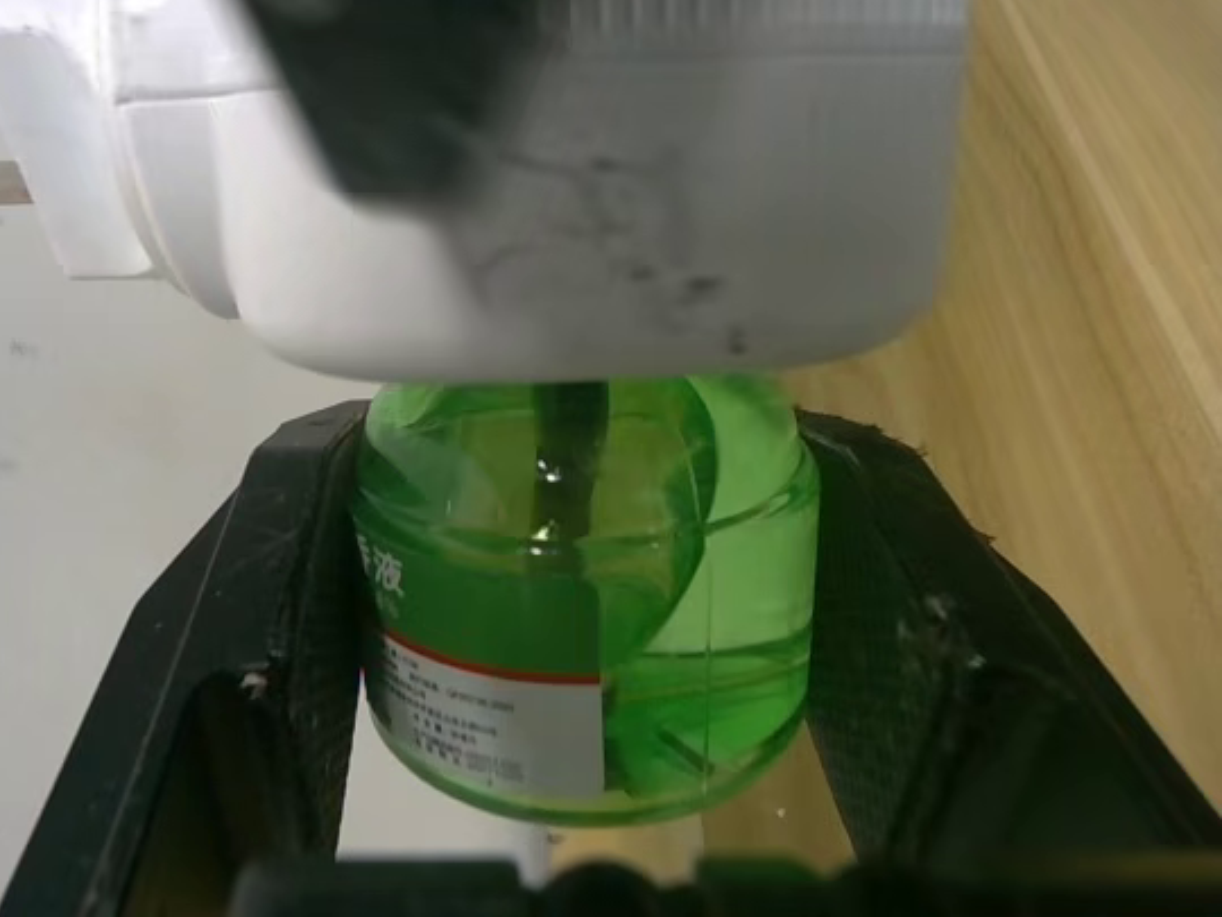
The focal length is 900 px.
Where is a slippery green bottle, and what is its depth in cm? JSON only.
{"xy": [591, 553], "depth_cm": 6.5}
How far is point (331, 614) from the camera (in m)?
0.07
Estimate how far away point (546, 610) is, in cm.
6.5
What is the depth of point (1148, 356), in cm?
19.2
